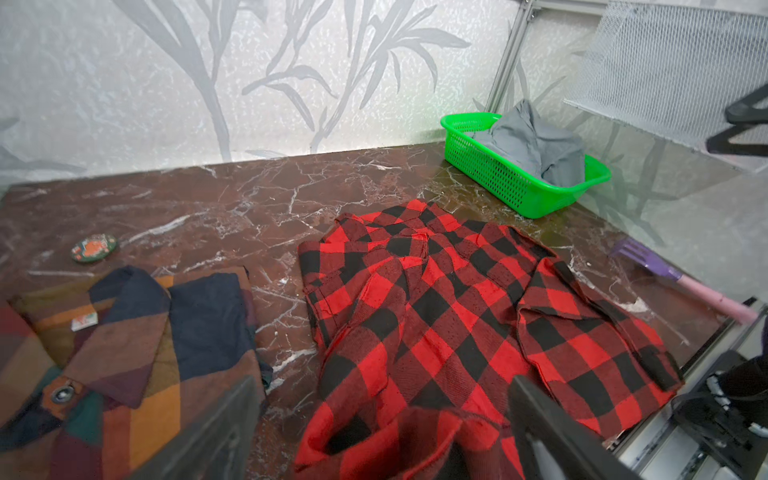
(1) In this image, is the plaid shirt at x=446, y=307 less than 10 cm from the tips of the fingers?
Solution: no
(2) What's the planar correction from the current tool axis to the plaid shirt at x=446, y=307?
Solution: right 9.0 cm and down 15.2 cm
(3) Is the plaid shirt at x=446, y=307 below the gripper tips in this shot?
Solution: no
